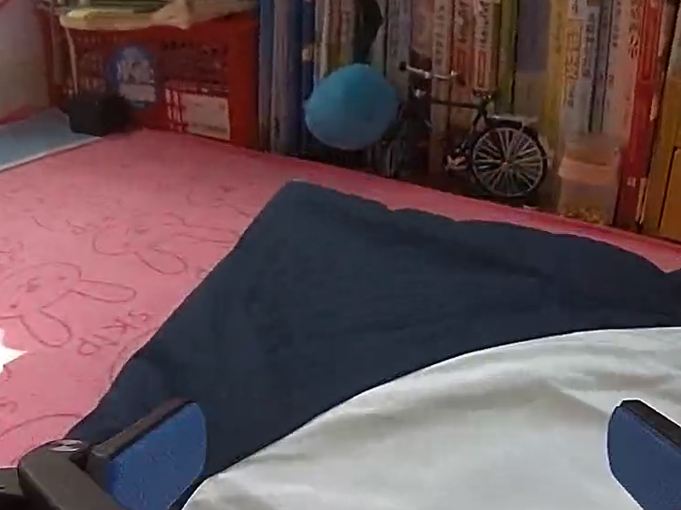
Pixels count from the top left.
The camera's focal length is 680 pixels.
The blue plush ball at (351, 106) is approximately 6.9 cm in width.
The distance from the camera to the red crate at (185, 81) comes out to 65.9 cm.
